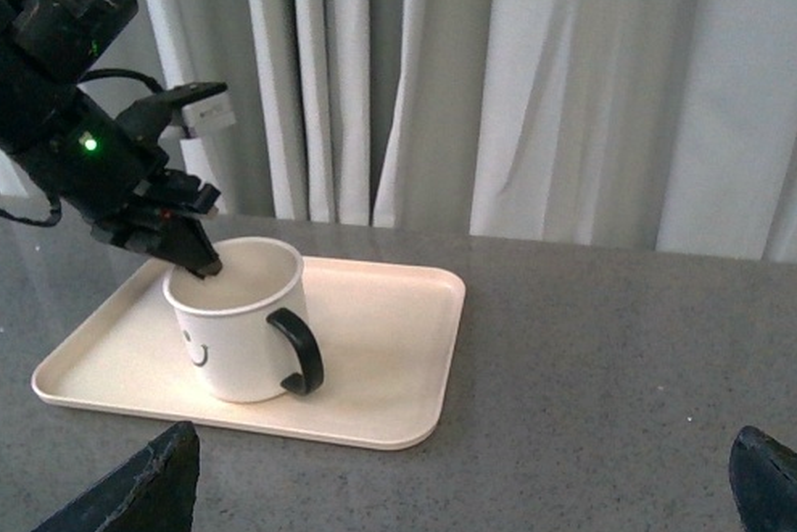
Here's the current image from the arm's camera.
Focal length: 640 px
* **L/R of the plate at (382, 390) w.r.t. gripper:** Left.
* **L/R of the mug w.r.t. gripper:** Left.
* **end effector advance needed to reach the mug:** 10.8 in.
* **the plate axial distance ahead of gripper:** 11.8 in.
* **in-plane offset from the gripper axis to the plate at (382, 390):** Left: 1.2 in, down: 8.9 in.
